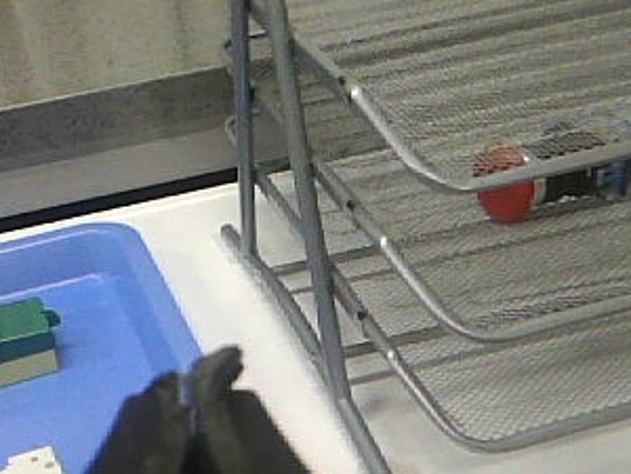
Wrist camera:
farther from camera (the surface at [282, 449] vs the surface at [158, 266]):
the surface at [158, 266]
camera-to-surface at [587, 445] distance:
51 centimetres
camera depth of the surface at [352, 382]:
56 centimetres
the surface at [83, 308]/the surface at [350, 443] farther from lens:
the surface at [83, 308]
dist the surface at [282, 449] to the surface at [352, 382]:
46 centimetres
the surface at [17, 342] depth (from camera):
56 centimetres
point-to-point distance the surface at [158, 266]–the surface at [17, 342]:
10 centimetres
